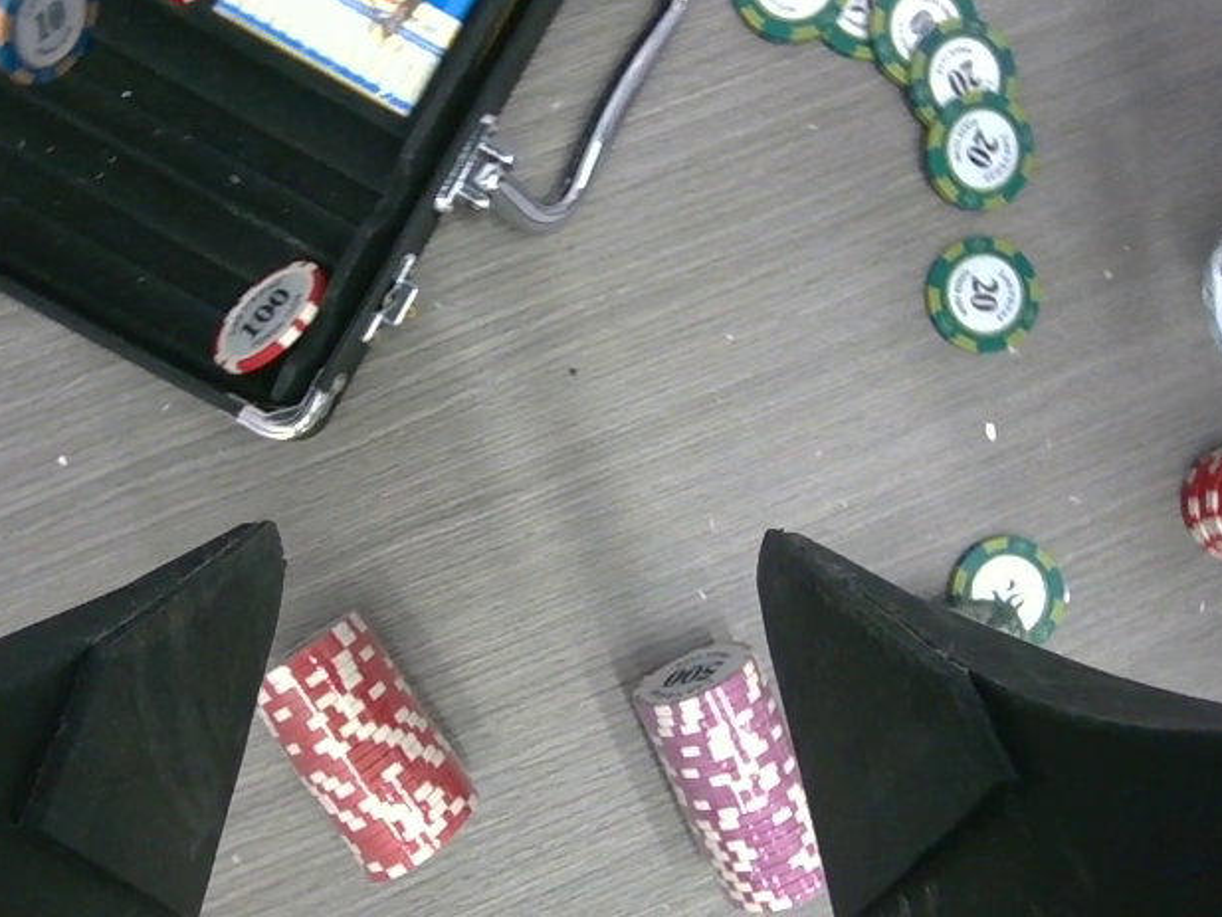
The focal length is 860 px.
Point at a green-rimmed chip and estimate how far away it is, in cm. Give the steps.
Pixel: (979, 284)
Opposite edges: (983, 236), (983, 353)
Span in the image = 353 - 236 = 117 px
True span ≈ 4.0 cm
Distance from the camera = focal length * true span / span in the image = 860 * 4.0 / 117 = 29.4 cm
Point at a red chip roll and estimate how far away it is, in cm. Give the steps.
Pixel: (373, 757)
Opposite edges: (299, 649), (434, 852)
Span in the image = sqrt((434 - 299)^2 + (852 - 649)^2) = 244 px
True span ≈ 6.8 cm
Distance from the camera = focal length * true span / span in the image = 860 * 6.8 / 244 = 24.0 cm
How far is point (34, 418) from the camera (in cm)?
27.0
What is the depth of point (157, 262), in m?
0.264
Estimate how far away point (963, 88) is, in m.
0.288
